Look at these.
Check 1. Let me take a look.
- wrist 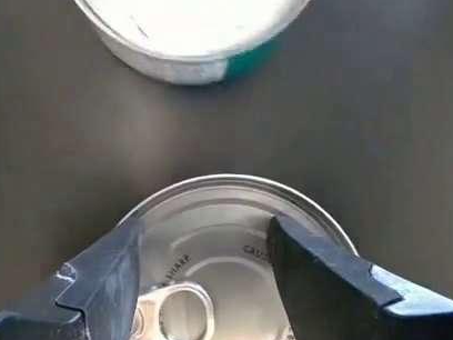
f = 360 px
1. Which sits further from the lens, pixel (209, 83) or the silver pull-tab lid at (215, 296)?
pixel (209, 83)
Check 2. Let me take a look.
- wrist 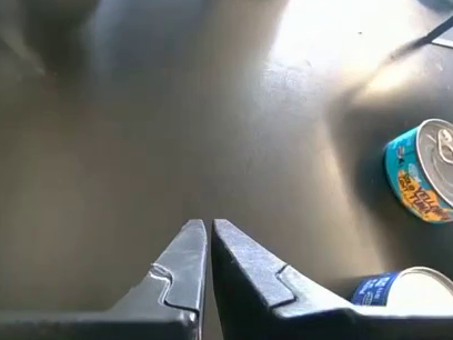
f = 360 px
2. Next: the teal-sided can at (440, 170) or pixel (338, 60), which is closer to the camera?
the teal-sided can at (440, 170)
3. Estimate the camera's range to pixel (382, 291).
24.3 centimeters
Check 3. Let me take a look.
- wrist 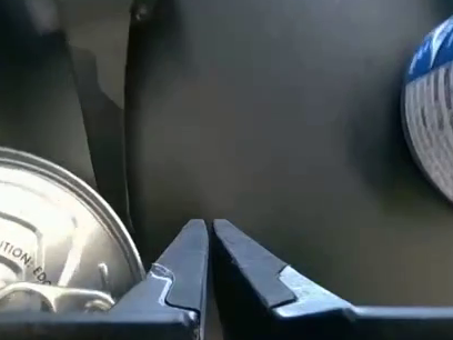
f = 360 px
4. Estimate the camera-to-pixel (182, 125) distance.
13.2 centimeters
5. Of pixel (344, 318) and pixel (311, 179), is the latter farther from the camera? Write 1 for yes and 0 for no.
1
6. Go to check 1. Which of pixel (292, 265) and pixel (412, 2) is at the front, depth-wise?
pixel (292, 265)
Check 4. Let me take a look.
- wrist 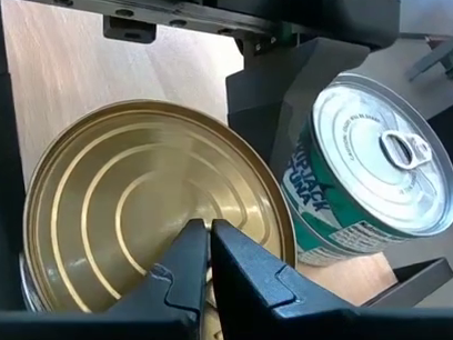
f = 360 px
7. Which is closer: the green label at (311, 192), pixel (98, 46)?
the green label at (311, 192)
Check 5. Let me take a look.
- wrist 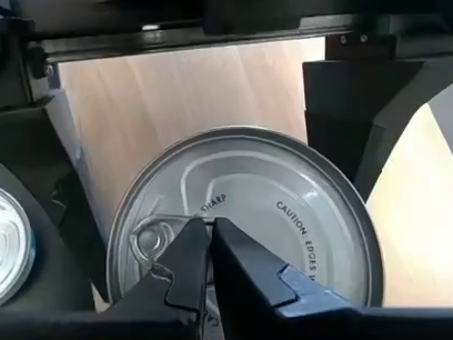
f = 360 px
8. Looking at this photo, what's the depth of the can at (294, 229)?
12.0 centimeters
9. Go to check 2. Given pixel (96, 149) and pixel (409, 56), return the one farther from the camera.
pixel (409, 56)
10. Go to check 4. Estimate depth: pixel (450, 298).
185.2 centimeters
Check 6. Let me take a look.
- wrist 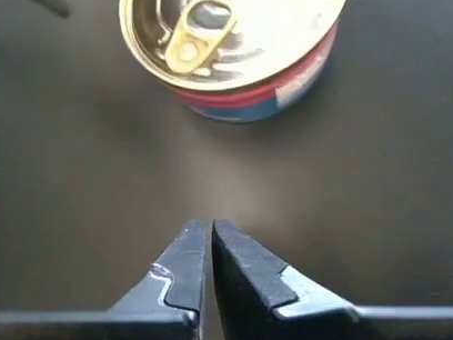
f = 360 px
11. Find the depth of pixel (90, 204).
17.3 centimeters
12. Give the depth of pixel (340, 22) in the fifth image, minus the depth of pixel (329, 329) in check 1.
4.7 centimeters
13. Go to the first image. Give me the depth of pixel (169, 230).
11.2 centimeters
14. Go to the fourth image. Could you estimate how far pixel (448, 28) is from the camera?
343.0 centimeters
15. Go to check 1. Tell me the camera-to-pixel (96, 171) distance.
13.6 centimeters
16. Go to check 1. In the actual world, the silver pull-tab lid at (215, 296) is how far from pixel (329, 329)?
4.7 centimeters
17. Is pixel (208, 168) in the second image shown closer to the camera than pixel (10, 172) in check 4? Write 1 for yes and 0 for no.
0
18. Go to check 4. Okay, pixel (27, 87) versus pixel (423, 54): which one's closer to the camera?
pixel (27, 87)
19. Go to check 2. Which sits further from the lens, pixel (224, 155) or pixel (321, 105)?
pixel (321, 105)
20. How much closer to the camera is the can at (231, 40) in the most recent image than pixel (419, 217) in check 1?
2.4 centimeters
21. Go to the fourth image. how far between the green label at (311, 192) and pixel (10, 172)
12.0 centimeters
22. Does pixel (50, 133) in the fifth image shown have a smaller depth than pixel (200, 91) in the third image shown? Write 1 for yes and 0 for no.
1
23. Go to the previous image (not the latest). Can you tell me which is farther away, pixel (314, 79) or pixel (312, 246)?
pixel (314, 79)
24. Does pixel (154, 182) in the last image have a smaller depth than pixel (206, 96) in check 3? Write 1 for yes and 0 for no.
0
